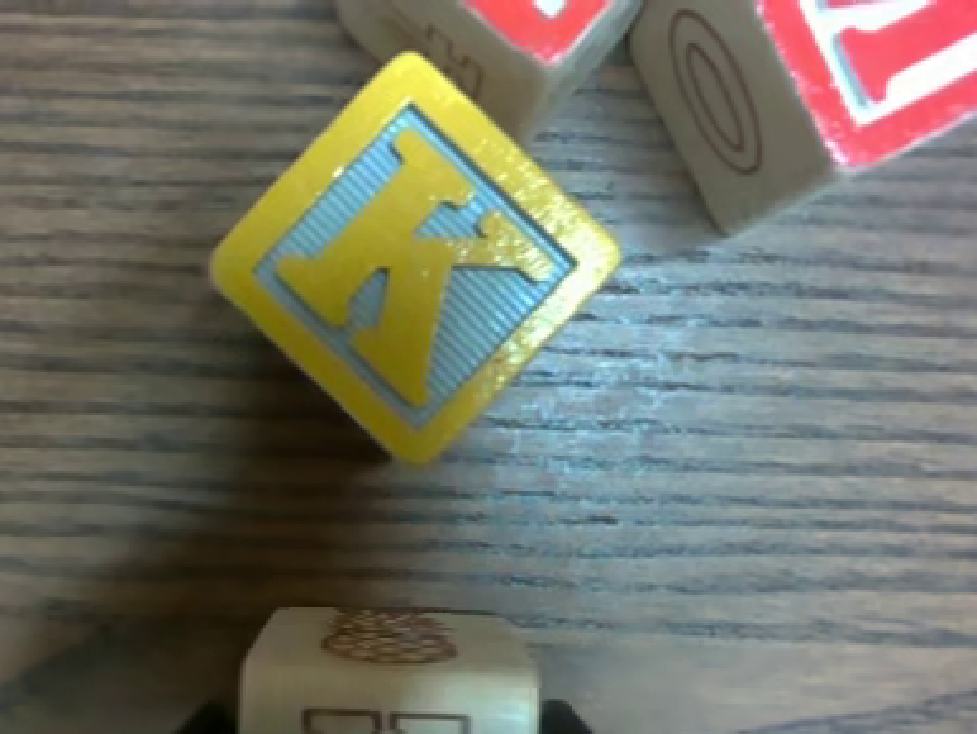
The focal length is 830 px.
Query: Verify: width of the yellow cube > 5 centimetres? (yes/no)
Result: no
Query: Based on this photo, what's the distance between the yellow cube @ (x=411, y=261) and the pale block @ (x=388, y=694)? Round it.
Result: I get 4 centimetres.
